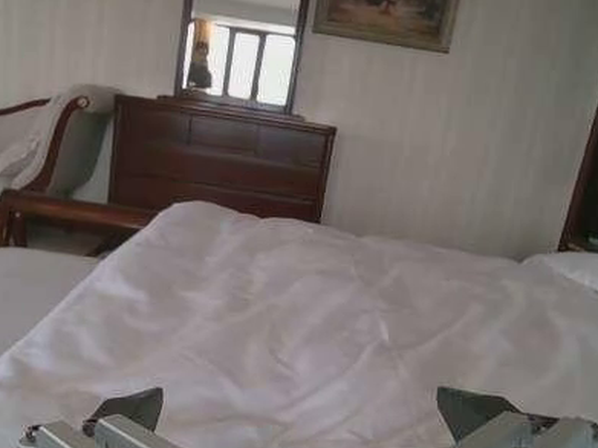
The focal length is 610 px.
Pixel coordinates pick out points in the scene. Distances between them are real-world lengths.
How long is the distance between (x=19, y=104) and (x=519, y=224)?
313.7 centimetres

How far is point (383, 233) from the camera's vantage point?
12.549 feet

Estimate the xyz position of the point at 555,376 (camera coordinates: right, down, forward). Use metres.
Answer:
(0.377, 0.225, 0.888)

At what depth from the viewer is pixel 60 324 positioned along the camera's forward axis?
0.72 meters

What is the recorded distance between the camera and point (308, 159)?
3.24 meters

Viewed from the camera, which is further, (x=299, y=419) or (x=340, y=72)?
(x=340, y=72)

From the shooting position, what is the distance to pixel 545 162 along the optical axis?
149.06 inches

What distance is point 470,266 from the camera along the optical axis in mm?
1568

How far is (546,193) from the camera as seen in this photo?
3820 mm

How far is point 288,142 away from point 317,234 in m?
1.70

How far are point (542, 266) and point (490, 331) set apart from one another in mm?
839

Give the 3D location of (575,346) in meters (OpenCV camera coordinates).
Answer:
(0.469, 0.209, 1.032)

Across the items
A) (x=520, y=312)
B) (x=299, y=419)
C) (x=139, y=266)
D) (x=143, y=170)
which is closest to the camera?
(x=299, y=419)

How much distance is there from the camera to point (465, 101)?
3696mm

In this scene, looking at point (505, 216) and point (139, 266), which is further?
point (505, 216)

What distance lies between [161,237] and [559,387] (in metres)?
0.80

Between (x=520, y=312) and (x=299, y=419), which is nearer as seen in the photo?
(x=299, y=419)

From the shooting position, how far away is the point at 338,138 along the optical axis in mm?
3701

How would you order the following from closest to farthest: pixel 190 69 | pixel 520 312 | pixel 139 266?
pixel 139 266 → pixel 520 312 → pixel 190 69

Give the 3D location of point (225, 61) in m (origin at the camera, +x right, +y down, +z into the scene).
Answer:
(-0.431, -0.940, 3.557)

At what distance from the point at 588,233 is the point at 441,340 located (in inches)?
124.71

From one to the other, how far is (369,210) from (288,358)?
3044 millimetres

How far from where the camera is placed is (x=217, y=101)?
358.8 cm
